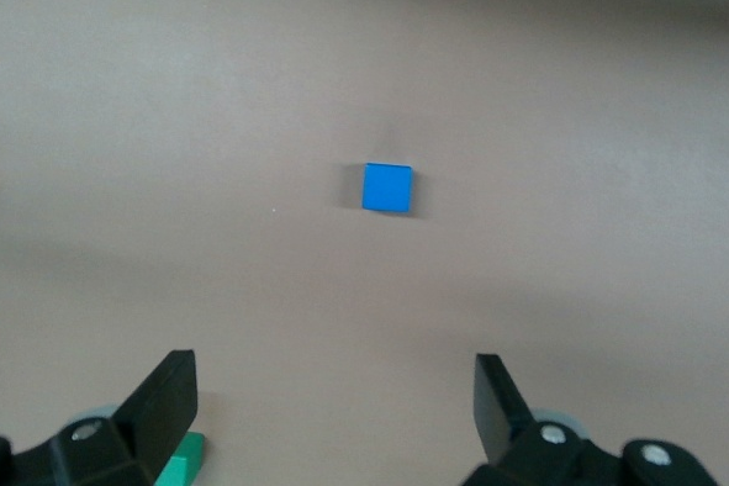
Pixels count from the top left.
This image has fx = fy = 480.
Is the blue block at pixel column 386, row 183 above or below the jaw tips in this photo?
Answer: In the photo, the blue block at pixel column 386, row 183 is above the jaw tips.
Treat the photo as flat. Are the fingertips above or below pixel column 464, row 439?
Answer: In the photo, the fingertips are above pixel column 464, row 439.
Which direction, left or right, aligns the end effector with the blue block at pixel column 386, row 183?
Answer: Confirmed: right.
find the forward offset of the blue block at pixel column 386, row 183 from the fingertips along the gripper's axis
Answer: I'd say 35.7 centimetres.
